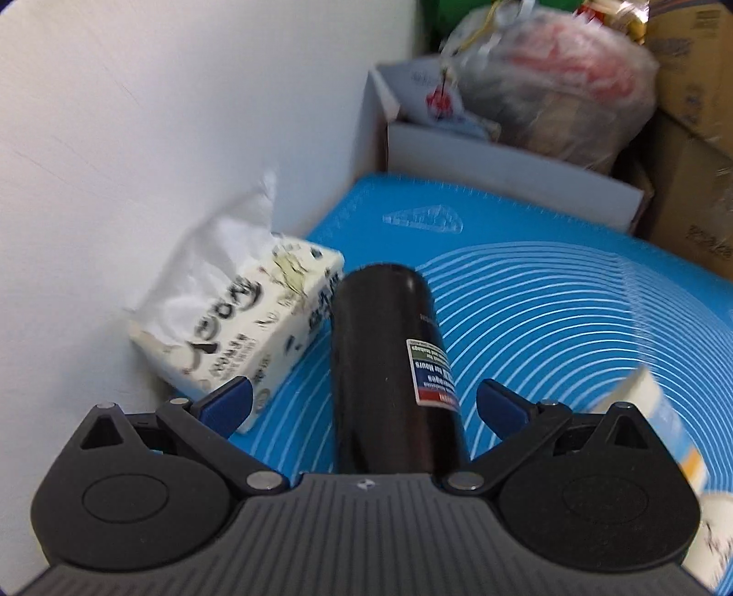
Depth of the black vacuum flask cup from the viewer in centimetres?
15.2 centimeters

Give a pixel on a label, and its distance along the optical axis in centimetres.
(431, 372), 15.3 centimeters

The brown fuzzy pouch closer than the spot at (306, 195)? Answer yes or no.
Not in the image

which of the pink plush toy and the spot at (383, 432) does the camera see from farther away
Not in the image

